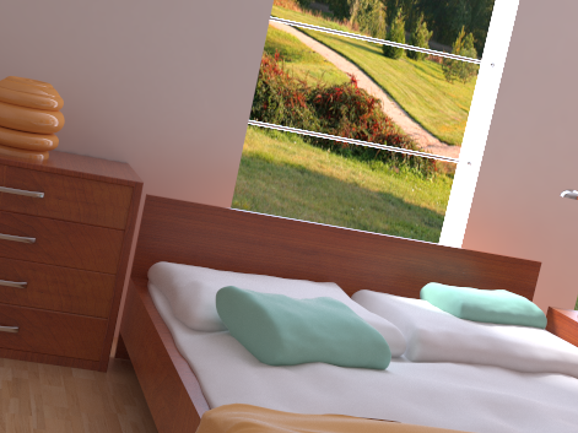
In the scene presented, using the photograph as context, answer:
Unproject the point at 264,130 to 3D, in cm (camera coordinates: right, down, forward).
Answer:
(-14, -47, 601)

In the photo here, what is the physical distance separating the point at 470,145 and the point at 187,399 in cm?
201

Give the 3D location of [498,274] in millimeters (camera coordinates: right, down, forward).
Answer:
(727, 199, 3903)

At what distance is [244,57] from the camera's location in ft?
12.4

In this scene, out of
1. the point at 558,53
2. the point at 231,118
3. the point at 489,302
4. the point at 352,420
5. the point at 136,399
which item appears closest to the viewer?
the point at 352,420

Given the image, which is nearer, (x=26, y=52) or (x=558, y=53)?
(x=26, y=52)

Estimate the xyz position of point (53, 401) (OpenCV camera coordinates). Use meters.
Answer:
(-0.67, 0.53, 3.07)

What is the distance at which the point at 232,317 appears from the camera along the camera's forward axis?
2.93 m

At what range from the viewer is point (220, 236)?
3609 millimetres

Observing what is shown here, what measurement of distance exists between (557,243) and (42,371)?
2025mm

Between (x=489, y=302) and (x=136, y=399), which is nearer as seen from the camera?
(x=136, y=399)

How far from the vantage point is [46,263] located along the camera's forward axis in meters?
3.32

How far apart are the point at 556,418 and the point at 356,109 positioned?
3378mm

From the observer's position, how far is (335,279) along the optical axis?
375 cm

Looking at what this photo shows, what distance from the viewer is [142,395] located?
330cm

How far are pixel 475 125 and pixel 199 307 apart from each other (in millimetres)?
1611

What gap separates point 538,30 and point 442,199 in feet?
7.54

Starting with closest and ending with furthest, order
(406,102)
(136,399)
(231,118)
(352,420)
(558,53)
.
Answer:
1. (352,420)
2. (136,399)
3. (231,118)
4. (558,53)
5. (406,102)

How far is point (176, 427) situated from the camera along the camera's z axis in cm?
259

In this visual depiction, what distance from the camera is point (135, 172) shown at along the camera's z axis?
11.6 feet

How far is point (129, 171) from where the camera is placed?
3542 millimetres

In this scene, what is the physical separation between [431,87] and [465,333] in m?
3.02

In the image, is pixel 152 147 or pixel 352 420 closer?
pixel 352 420
